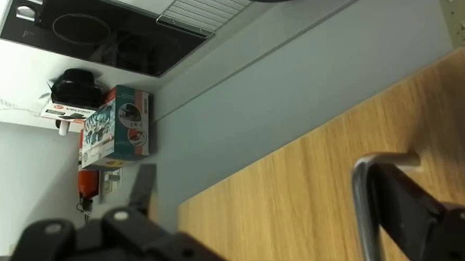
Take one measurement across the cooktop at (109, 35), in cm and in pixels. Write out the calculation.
True size ≈ 49.3 cm
Opposite edges: (8, 2), (181, 60)
Size in the image = sqrt((181 - 8)^2 + (60 - 2)^2) = 182 px
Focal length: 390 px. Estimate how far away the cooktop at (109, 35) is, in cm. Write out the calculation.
Distance = focal length * true size / size in the image = 390 * 49.3 / 182 = 105.6 cm
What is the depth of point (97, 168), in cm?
152.4
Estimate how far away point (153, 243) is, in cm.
9.7
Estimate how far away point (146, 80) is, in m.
1.333
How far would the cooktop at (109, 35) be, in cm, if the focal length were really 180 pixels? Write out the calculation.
Distance = focal length * true size / size in the image = 180 * 49.3 / 182 = 48.8 cm
